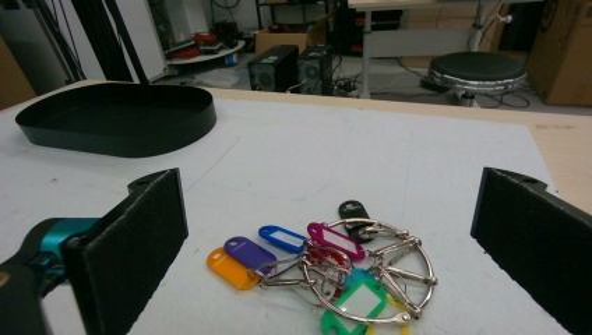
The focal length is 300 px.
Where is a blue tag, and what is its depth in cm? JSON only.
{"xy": [284, 239], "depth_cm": 23.7}
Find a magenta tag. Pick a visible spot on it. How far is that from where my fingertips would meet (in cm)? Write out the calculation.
Where the fingertips would meet: at (319, 184), depth ~ 11.2 cm
Magenta tag: at (326, 236), depth ~ 21.7 cm
Forward = object depth - fingertip depth = 21.7 - 11.2 = 10.5 cm
Right of the fingertips ~ 1.3 cm
Down from the fingertips ~ 4.3 cm
Total distance = sqrt(forward**2 + right**2 + down**2) = sqrt(10.5**2 + 1.3**2 + 4.3**2) = 11.4 cm
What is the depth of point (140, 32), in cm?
242.7
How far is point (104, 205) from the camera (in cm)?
29.5
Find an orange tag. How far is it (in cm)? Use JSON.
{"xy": [225, 265], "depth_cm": 22.2}
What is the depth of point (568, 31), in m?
1.608
